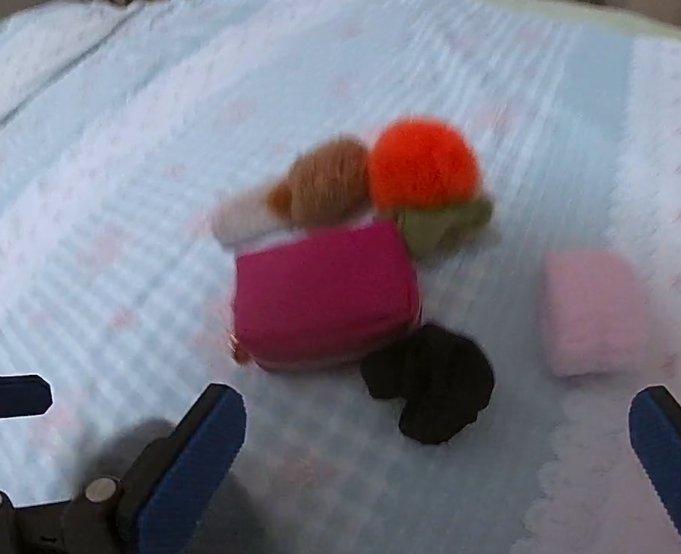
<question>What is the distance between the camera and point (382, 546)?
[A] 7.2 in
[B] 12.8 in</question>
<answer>A</answer>
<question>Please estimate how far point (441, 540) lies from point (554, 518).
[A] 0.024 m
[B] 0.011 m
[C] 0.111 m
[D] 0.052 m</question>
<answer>D</answer>
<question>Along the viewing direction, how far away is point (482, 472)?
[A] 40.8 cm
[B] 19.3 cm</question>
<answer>B</answer>
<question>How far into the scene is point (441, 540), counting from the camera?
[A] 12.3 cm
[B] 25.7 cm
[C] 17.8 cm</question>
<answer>C</answer>
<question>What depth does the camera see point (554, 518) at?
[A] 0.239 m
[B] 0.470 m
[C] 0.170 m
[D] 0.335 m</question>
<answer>C</answer>
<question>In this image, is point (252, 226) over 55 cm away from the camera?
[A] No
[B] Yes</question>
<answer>A</answer>
